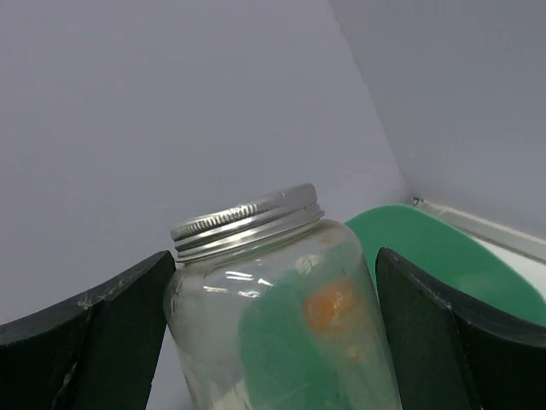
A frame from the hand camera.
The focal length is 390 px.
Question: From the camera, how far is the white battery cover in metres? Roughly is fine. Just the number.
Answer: Not in this picture

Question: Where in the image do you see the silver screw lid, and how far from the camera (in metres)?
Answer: (249, 225), 0.13 metres

